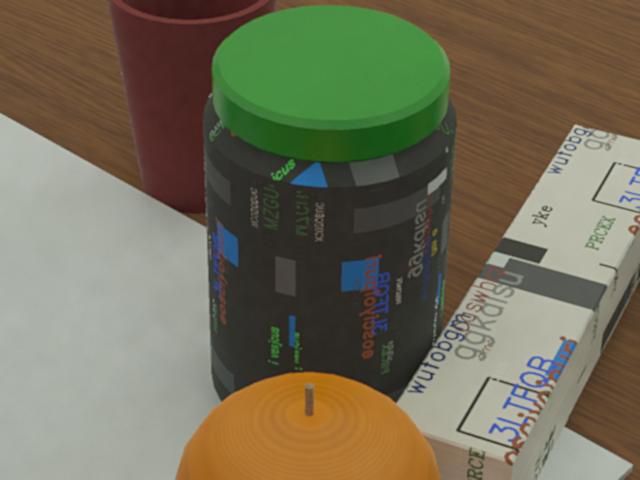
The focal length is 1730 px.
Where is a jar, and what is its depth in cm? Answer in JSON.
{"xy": [327, 198], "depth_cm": 51.2}
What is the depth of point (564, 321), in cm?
57.8
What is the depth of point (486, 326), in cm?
57.5
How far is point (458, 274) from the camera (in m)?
0.661
